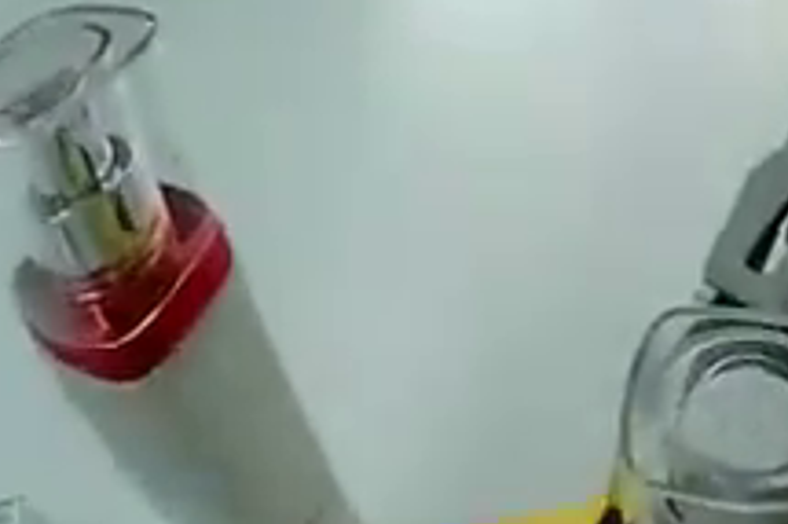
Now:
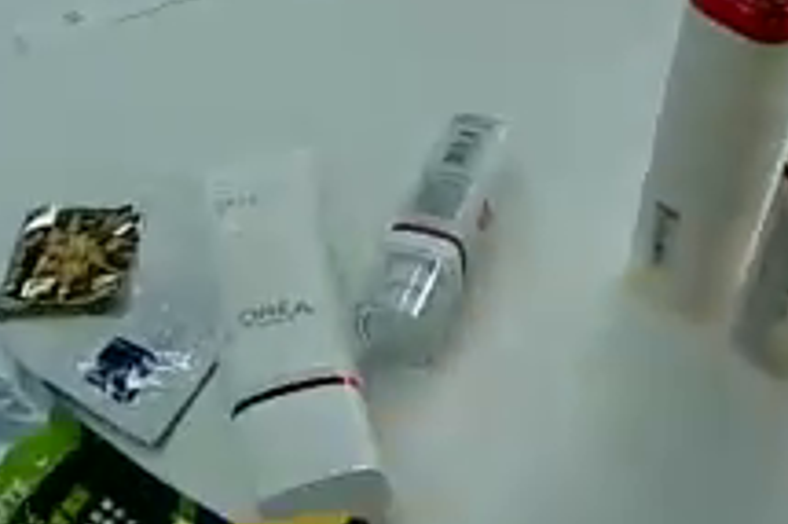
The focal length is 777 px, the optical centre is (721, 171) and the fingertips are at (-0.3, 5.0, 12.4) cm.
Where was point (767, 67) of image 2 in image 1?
[168, 395]
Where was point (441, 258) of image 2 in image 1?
out of view
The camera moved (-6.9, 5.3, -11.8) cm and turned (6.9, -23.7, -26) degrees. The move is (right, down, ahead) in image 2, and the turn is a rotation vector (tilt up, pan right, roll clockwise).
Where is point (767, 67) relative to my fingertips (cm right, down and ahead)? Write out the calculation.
In image 1: (168, 395)
Lens distortion: too large to triangulate
Depth: about 25.0 cm
Right of the camera = (x - centre x) * depth / focal length = (767 - 721) * 25.0 / 777 = 1.5 cm
Down from the camera = (y - centre y) * depth / focal length = (67 - 171) * 25.0 / 777 = -3.3 cm
Offset = (right, down, depth) - fingertips = (1.5, -3.3, 25.0) - (-0.3, 5.0, 12.4) = (1.8, -8.3, 12.6) cm
Between the fingers? no
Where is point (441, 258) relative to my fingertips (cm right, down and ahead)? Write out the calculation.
In image 1: out of view, so can't triangulate
Depth: about 26.1 cm
Right of the camera: about -9.9 cm
Down from the camera: about 3.1 cm
Offset = (right, down, depth) - fingertips = (-9.9, 3.1, 26.1) - (-0.3, 5.0, 12.4) = (-9.6, -1.9, 13.7) cm
Between the fingers? no
